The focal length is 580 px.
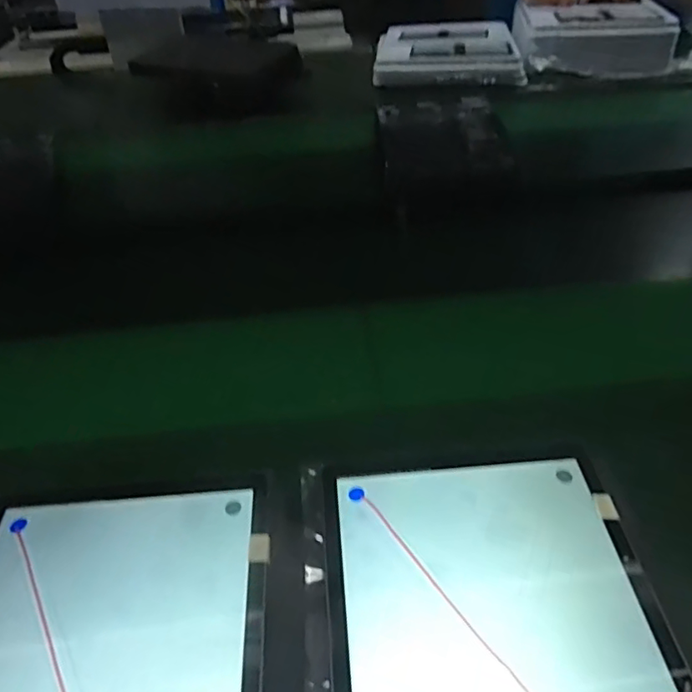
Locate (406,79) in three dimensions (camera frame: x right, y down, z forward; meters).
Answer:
(0.100, -0.440, 0.960)

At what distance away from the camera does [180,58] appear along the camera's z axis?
104.1 cm

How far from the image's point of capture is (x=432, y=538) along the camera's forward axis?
0.321 m

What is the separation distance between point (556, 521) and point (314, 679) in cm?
15.4

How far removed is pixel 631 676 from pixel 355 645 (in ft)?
0.420

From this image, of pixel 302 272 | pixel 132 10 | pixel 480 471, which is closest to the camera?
pixel 480 471

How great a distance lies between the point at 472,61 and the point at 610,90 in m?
0.257

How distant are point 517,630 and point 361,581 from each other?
0.081 metres

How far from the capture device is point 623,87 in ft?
3.268

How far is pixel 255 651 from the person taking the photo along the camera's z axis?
0.285 meters

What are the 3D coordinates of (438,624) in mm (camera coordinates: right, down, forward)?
(46, 139, 290)

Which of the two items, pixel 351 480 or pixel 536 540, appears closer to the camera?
pixel 536 540

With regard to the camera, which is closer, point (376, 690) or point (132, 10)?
point (376, 690)

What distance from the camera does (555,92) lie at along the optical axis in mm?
1000

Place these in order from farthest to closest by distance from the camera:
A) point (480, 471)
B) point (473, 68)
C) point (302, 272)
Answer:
1. point (473, 68)
2. point (302, 272)
3. point (480, 471)

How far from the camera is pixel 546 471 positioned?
0.352 meters

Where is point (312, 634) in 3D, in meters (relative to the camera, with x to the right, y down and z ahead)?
(-0.017, 0.146, 0.294)

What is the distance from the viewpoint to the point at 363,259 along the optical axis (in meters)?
0.703

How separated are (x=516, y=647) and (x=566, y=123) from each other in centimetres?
89.7

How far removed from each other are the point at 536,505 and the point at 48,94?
1343 mm

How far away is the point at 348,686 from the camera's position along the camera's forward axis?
27.2 centimetres

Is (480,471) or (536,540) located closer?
(536,540)

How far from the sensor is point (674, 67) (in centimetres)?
92.9
